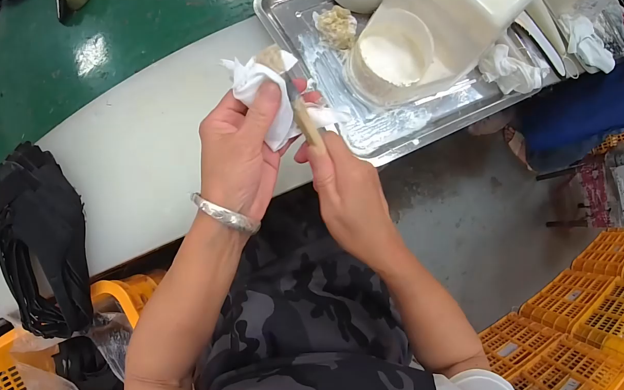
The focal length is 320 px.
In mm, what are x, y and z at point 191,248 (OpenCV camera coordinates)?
(-92, 41, 229)

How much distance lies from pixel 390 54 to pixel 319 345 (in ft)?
1.194

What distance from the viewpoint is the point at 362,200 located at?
26.2 centimetres

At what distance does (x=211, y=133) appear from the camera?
0.754ft

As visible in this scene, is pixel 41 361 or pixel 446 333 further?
pixel 41 361

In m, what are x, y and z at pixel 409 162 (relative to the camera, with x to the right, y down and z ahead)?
(0.385, -0.128, 1.200)

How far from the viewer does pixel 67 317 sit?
0.977ft

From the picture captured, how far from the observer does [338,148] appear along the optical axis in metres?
0.265

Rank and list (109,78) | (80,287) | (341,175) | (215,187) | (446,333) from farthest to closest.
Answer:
(109,78)
(80,287)
(446,333)
(341,175)
(215,187)

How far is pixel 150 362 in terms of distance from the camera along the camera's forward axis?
0.236 metres

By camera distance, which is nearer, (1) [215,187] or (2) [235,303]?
(1) [215,187]

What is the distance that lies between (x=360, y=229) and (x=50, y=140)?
45.8cm

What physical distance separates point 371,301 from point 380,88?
11.95 inches

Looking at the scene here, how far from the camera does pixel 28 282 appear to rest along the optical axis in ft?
0.958

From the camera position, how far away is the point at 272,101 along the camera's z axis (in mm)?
231

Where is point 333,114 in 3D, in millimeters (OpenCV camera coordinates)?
(20, -70, 271)

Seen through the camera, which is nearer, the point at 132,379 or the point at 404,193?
the point at 132,379

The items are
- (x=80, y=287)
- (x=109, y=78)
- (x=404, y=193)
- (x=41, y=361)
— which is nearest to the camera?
(x=80, y=287)

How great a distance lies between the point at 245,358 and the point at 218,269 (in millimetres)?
183

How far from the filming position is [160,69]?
1.228ft

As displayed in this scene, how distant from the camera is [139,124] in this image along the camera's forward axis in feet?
1.211

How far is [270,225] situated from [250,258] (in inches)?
2.47

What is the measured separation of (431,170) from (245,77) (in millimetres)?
1138
